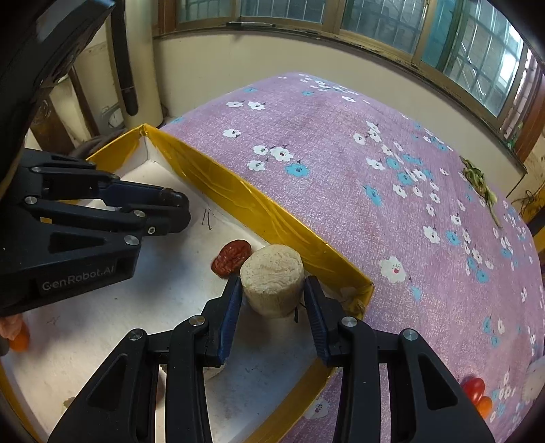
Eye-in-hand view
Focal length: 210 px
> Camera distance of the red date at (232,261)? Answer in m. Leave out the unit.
0.127
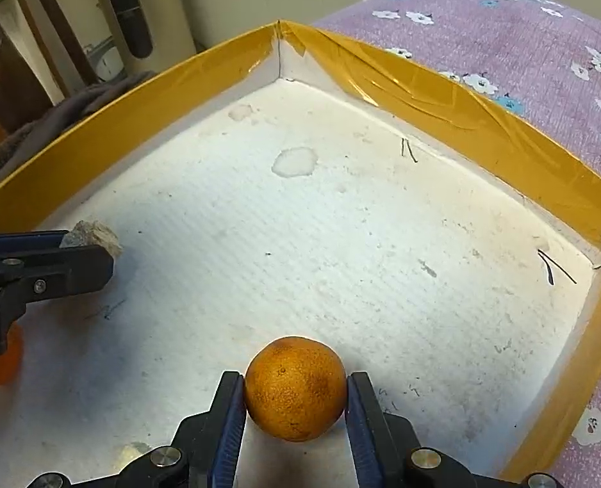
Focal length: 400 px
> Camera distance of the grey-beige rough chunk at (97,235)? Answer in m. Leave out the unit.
0.154
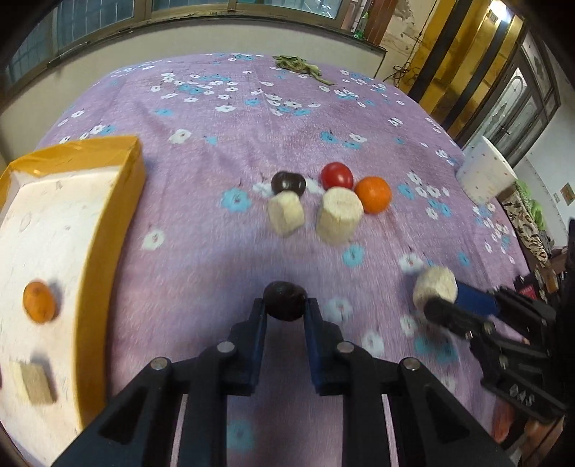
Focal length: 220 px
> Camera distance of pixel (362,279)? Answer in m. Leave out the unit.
0.159
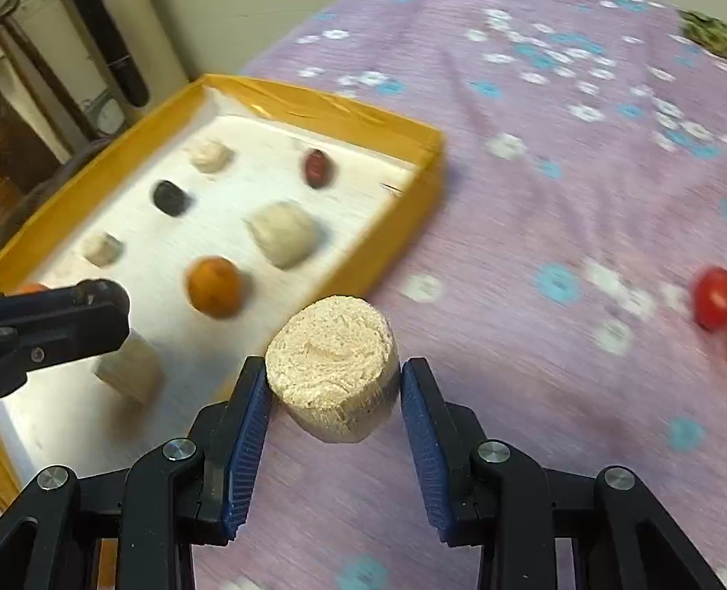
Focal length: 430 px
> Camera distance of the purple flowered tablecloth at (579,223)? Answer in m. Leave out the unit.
0.221
